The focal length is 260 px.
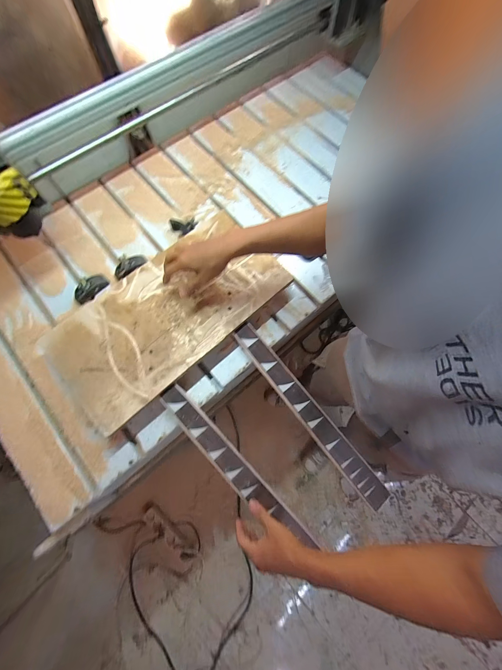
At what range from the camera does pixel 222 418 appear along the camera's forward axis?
4.057ft

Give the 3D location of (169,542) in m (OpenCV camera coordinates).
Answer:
(-0.347, 0.885, 1.099)

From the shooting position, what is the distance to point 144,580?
1.10m

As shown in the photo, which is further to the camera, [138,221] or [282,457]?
[282,457]

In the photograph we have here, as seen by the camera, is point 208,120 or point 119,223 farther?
point 208,120

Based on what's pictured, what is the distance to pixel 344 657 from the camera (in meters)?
1.03

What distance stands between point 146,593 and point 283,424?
2.964 feet

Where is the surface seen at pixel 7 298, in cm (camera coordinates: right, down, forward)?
(-59.0, -8.7, 62.4)

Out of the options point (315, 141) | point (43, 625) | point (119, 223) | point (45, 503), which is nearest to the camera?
point (45, 503)

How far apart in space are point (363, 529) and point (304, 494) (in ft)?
0.96

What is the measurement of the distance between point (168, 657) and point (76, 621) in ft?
1.39

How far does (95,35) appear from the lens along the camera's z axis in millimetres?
636

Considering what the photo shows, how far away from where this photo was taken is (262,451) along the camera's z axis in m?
1.25

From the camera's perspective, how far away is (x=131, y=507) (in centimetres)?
115.0

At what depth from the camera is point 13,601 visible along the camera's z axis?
43.46 inches

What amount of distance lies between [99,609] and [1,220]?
5.159 feet

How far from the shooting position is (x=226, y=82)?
27.03 inches

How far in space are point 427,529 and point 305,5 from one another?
1884 mm

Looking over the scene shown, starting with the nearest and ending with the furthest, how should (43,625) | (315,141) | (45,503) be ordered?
(45,503) < (315,141) < (43,625)

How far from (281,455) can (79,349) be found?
3.394 feet

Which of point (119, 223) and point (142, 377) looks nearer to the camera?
point (142, 377)

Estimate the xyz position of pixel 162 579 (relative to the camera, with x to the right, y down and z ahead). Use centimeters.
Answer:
(-38.3, 105.3, 111.1)

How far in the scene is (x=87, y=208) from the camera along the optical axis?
69.7cm
